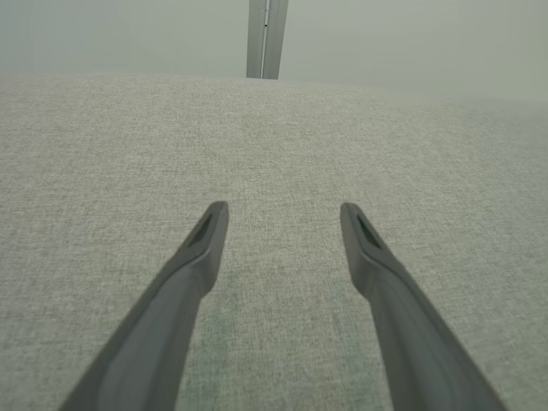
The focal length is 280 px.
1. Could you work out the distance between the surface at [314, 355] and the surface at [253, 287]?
38 mm
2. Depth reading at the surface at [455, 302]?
134 mm
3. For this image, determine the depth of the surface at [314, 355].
112 mm
